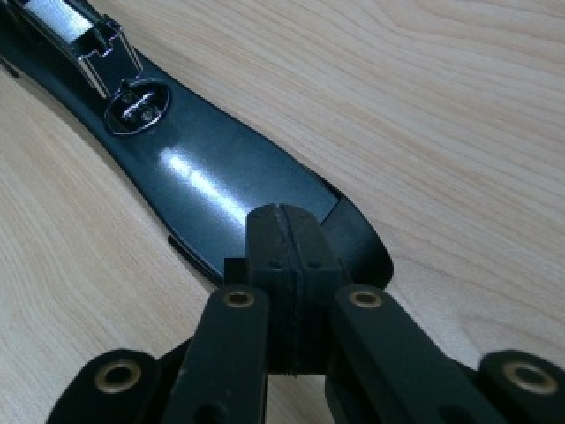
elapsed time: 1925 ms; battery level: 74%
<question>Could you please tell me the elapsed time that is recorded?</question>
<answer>1925 ms</answer>
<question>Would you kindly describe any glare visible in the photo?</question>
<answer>A bright streak of reflected light shows on the smooth, dark surface of the object.</answer>
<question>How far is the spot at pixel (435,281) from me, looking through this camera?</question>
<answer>4.9 in</answer>
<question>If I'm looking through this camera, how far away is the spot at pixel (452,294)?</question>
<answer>4.8 in</answer>
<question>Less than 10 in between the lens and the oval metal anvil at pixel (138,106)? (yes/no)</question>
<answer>Yes</answer>
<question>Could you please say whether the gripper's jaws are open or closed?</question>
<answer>The gripper's jaws are closed, with their tips pressed together.</answer>
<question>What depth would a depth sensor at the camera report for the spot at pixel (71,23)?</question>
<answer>5.1 in</answer>
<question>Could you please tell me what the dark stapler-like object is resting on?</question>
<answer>A light wood-grain surface</answer>
